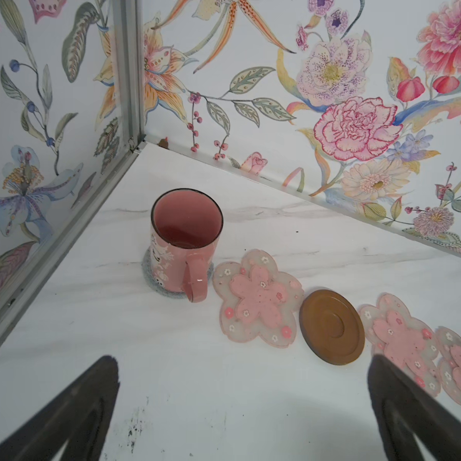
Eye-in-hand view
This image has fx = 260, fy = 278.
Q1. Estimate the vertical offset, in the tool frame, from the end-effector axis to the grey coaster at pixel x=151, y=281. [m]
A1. down: 0.154 meters

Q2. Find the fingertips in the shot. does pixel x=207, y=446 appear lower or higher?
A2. lower

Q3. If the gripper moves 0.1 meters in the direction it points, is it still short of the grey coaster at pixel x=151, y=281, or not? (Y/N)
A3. Y

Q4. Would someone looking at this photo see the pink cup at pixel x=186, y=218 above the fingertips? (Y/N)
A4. Y

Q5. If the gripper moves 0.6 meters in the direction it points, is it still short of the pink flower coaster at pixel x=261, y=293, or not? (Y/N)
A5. N

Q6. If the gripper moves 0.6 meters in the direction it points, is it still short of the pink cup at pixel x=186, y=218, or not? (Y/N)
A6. N

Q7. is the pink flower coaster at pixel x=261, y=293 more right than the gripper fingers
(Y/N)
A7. Y

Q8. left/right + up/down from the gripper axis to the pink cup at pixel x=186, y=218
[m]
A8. left: 0.074 meters / down: 0.067 meters

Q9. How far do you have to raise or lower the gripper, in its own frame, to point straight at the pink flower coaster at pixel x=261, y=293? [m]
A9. down: 0.194 meters

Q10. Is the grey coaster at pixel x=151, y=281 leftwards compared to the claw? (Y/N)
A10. Y

